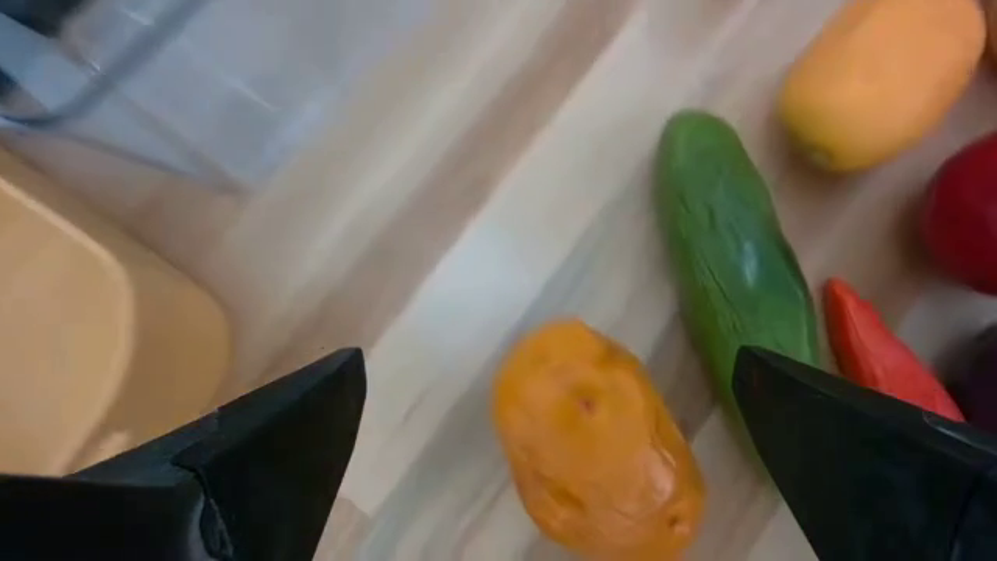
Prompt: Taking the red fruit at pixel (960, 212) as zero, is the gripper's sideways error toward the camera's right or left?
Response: left

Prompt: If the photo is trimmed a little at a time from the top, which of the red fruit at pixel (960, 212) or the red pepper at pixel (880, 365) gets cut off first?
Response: the red fruit

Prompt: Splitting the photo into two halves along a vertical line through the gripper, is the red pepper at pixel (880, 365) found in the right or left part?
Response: right

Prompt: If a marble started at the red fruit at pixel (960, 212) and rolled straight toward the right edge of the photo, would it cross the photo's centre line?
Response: no

